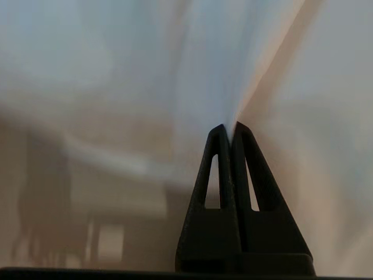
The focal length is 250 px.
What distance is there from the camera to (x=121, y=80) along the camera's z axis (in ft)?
0.618

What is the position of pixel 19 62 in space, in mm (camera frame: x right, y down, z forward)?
(-140, -65, 223)

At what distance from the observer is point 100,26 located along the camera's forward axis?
0.662 ft

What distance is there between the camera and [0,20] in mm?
209

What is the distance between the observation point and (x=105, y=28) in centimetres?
20.0

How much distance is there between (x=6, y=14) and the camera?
0.679 feet

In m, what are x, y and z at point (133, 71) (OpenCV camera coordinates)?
(-0.037, -0.049, 0.185)

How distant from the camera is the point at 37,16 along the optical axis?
20.7 centimetres

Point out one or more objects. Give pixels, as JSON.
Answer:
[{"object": "duvet", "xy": [210, 77]}]

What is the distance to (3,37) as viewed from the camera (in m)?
0.215

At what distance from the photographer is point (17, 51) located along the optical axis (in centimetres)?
21.9
